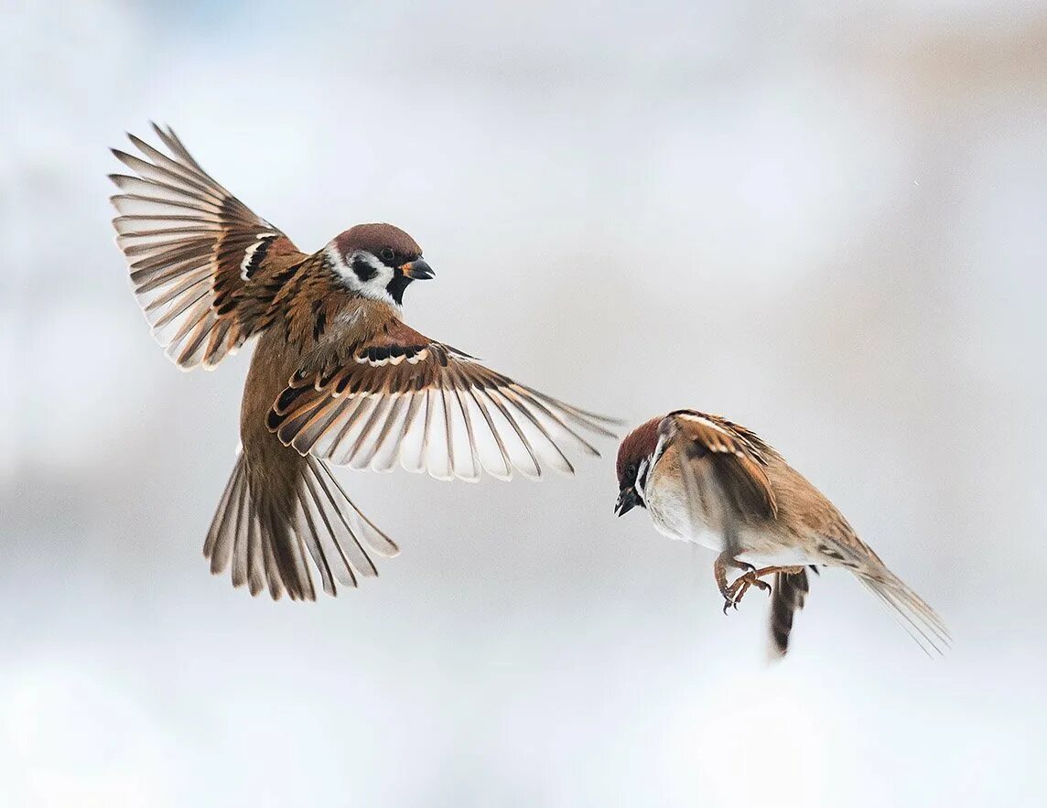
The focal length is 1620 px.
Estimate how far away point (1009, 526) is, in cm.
71.3
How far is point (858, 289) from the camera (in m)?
0.701
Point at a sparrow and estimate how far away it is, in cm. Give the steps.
Location: (315, 371)
Endpoints: (114, 150), (437, 476)
Size in pixels = √((437 − 114)² + (476 − 150)²) = 459 px
Physical size ≈ 15.6 cm
Depth = focal length × physical size / size in pixels = 1620 × 15.6 / 459 = 55.1 cm
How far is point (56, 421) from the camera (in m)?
0.743
